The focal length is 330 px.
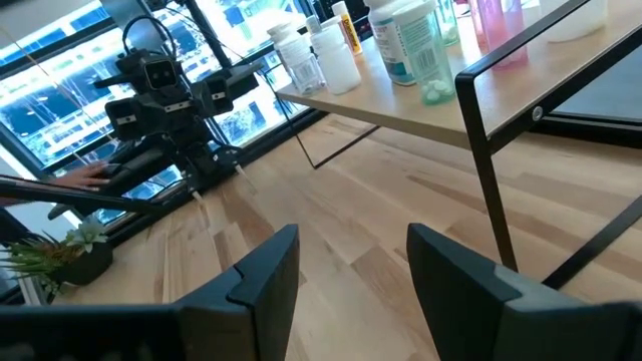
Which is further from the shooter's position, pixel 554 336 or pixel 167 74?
pixel 167 74

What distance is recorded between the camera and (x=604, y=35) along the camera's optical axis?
194 millimetres

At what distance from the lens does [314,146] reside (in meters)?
0.65

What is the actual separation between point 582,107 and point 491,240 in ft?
0.75

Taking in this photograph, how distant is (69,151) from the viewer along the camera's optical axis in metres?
1.78

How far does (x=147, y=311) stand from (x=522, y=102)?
7.52 inches

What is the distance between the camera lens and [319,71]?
0.38 meters

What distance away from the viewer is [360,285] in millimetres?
312

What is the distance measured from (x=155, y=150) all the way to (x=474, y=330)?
0.72 metres

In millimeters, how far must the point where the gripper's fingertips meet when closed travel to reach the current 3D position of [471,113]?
90

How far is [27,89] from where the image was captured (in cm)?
164.0

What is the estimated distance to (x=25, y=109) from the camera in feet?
5.49

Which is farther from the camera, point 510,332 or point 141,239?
point 141,239

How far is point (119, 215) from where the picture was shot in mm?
721

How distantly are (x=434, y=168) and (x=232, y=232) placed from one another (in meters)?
0.32

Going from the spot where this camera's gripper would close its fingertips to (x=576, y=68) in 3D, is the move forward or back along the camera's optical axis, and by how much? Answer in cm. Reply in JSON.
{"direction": "forward", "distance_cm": 6.7}

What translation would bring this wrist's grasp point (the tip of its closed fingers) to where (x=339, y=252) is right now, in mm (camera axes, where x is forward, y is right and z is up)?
(254, 3, -61)

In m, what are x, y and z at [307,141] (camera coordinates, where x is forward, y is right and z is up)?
(0.695, -0.044, 0.084)

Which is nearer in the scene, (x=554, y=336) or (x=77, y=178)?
(x=554, y=336)

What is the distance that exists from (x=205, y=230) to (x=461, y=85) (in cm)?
50.5

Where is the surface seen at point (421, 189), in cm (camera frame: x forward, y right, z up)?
(39.5, 11.4, -0.9)

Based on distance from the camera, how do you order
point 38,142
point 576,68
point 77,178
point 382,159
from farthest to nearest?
point 38,142 > point 77,178 > point 382,159 > point 576,68

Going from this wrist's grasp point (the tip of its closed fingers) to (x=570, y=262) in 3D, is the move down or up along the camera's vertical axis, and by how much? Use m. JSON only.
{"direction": "down", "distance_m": 0.044}

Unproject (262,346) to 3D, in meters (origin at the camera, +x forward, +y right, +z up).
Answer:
(0.064, -0.013, -0.033)

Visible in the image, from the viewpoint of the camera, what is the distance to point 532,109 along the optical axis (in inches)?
6.54

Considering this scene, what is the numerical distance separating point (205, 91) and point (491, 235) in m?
0.46

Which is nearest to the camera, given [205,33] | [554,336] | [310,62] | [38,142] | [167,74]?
[554,336]
